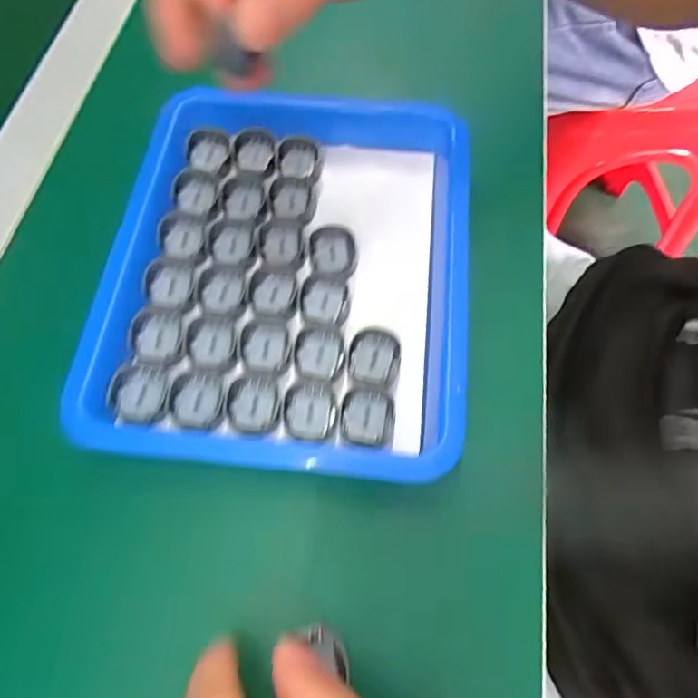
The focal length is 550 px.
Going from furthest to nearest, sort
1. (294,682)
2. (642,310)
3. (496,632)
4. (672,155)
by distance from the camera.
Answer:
(672,155), (642,310), (496,632), (294,682)

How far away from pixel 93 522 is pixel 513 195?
335mm

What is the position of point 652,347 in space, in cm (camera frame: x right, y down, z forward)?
(20.5, -0.1, 36.9)

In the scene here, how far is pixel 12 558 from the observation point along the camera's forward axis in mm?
328

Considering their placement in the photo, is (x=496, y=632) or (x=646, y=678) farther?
(x=646, y=678)

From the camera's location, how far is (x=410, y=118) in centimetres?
32.0

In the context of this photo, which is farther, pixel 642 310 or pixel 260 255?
pixel 642 310

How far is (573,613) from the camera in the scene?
324 mm

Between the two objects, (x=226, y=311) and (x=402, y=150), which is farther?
(x=402, y=150)

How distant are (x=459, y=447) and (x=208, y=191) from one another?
0.198 metres

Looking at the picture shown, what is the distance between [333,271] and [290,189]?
0.196 feet

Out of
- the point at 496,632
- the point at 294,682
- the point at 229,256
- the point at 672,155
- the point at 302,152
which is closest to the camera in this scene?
the point at 294,682

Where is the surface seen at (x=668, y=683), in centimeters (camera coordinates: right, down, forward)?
(17.6, 18.5, 29.9)

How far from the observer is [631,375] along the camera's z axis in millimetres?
371

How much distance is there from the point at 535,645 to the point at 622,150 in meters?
0.754

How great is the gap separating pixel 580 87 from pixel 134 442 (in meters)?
0.672

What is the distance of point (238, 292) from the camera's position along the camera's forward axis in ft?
0.917

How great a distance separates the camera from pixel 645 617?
0.996ft

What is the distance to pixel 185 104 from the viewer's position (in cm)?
31.1

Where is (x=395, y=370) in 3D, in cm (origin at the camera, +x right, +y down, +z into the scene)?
(2.2, 1.0, 26.2)

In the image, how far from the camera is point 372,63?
32.2 cm

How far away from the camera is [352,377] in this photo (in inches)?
10.21

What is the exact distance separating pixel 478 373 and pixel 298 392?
11.9cm
